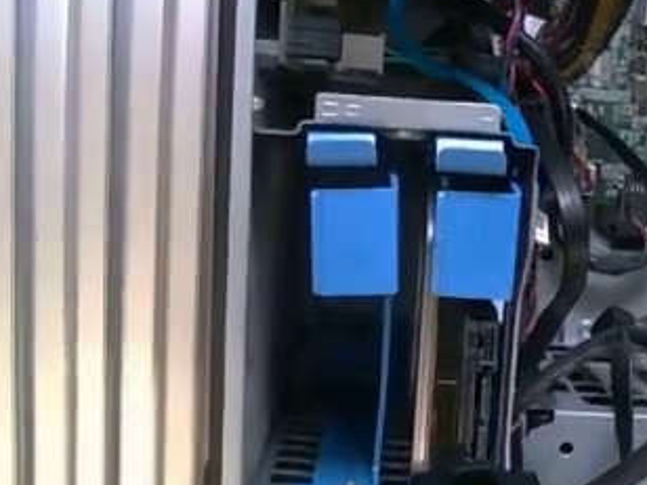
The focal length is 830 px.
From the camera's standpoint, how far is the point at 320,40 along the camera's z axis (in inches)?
8.28

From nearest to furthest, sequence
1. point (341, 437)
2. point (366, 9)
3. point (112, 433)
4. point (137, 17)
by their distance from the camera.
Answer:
point (366, 9) → point (341, 437) → point (137, 17) → point (112, 433)

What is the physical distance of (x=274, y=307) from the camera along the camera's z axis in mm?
271

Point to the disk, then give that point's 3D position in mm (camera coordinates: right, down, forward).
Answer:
(421, 315), at (25, 19, 211)

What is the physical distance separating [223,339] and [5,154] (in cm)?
20.7

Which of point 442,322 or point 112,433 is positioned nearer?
point 442,322

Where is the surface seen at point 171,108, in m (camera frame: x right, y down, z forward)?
(-0.063, -0.056, 0.353)

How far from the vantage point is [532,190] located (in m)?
0.199

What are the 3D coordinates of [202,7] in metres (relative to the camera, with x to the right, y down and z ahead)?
(-0.049, -0.096, 0.347)

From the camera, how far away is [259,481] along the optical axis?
258 millimetres

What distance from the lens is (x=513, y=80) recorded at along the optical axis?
24.3 cm

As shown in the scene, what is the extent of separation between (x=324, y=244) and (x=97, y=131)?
0.616ft

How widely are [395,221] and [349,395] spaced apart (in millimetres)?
149

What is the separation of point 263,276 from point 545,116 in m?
0.099

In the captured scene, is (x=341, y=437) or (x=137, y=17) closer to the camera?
(x=341, y=437)

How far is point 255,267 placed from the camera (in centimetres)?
21.8

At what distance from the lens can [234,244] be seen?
0.191m

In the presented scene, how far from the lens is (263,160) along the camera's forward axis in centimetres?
20.2
